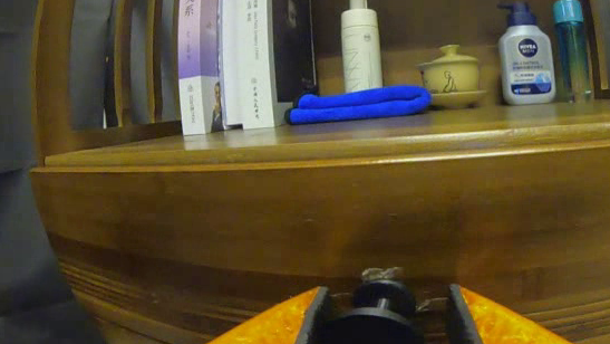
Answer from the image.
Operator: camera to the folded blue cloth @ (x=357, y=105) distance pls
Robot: 13.3 inches.
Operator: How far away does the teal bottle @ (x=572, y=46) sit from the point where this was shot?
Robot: 11.9 inches.
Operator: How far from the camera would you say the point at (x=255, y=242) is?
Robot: 7.0 inches.
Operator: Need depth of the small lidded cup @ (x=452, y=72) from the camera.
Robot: 14.1 inches.
